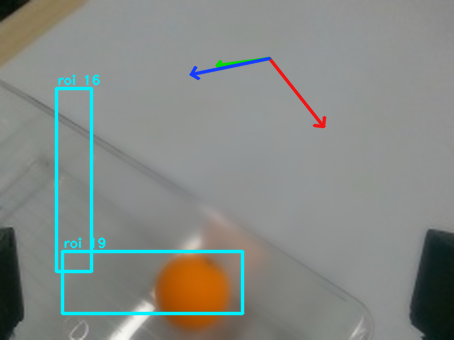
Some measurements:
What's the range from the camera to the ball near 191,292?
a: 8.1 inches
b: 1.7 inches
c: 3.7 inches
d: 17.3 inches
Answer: a
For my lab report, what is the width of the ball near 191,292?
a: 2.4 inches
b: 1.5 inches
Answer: b
